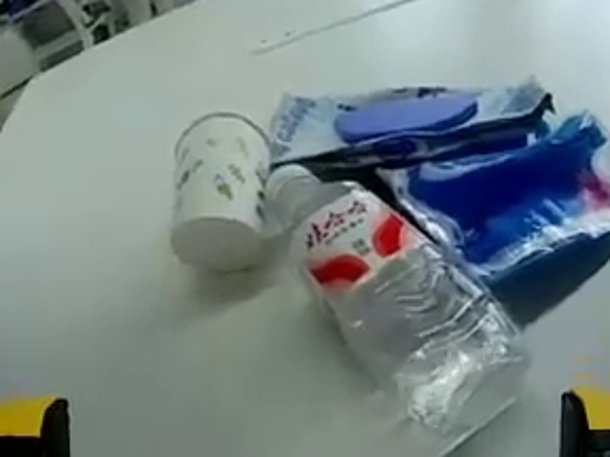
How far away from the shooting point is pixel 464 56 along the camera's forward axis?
41.5 cm

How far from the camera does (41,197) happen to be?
1.399ft

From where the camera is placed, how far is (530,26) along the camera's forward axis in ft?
1.450

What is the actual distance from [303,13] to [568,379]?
25.70 inches

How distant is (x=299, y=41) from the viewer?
55.4 cm

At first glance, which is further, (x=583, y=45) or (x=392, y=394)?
(x=583, y=45)

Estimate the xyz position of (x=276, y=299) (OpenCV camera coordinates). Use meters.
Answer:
(-0.016, 0.040, 0.250)

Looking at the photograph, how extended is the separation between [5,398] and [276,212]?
225mm

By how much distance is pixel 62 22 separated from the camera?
2.229 metres

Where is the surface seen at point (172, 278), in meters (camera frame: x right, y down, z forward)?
(-0.087, 0.033, 0.284)

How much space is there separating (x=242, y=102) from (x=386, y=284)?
1.101 ft

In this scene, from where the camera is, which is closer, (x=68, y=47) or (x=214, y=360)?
(x=214, y=360)

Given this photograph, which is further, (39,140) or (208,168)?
(39,140)

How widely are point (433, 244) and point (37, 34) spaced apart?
294.7cm

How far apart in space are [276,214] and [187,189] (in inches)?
2.02

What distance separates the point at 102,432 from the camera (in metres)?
0.207

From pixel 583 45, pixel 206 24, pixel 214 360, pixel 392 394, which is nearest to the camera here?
pixel 392 394

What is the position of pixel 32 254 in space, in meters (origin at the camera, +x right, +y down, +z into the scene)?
(-0.246, 0.027, 0.350)

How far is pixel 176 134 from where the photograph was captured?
0.438m

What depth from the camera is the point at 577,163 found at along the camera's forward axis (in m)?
0.215

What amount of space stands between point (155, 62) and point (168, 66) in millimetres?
58

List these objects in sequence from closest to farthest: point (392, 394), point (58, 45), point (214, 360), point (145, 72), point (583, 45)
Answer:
point (392, 394) < point (214, 360) < point (583, 45) < point (145, 72) < point (58, 45)

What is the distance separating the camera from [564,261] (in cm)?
21.3
